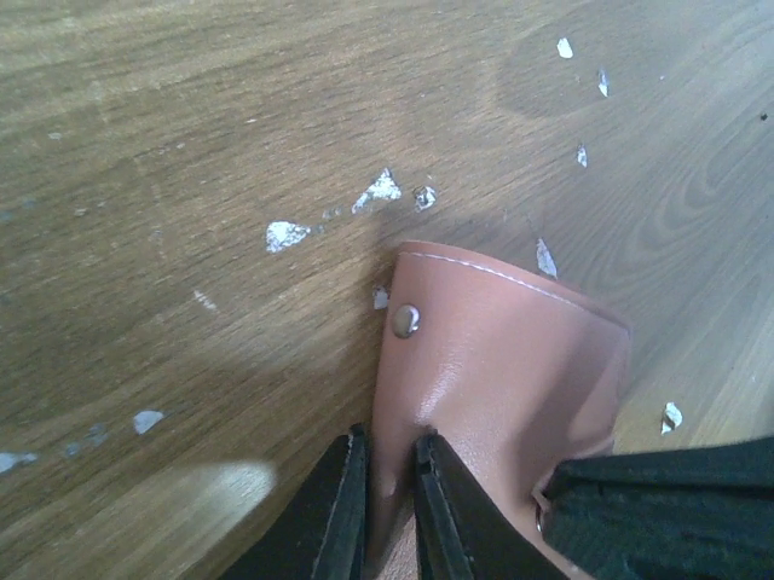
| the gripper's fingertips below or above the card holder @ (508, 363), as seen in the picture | below |
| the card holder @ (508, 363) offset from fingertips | 2.5cm to the right / 1.5cm up / 1.3cm forward |
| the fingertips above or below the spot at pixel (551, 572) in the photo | above |
